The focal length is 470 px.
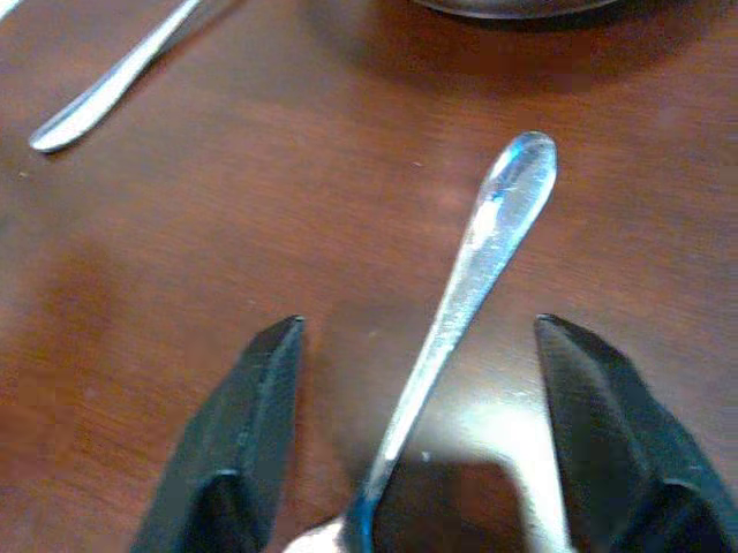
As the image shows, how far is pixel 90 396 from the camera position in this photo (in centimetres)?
12.2

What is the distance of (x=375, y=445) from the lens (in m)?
0.103

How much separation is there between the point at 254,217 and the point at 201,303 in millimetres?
29

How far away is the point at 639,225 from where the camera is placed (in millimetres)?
109

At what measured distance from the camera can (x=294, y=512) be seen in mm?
100

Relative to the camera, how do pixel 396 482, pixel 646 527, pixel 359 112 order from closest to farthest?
pixel 646 527 < pixel 396 482 < pixel 359 112

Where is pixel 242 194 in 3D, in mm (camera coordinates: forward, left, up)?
(139, 38, 23)

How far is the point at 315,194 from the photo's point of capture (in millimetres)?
132

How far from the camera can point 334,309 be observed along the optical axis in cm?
11.7

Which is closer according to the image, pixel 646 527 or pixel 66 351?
pixel 646 527

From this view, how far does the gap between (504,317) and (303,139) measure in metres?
0.080

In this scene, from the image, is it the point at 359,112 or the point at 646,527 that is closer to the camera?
the point at 646,527

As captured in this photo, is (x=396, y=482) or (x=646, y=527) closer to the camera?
(x=646, y=527)

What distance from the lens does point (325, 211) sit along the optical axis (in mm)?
129

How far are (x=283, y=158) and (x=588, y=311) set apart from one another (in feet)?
0.310

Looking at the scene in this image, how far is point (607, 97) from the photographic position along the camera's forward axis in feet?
0.403

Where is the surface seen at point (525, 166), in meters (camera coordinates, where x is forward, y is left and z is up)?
(0.120, -0.040, 0.027)

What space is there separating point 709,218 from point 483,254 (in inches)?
2.05

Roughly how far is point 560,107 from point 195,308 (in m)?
0.113

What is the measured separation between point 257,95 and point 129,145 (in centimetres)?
4.9

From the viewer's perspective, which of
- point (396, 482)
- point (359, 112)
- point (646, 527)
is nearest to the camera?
point (646, 527)

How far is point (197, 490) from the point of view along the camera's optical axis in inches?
2.39

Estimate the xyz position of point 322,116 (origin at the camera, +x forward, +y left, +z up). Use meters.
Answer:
(0.144, 0.015, 0.048)
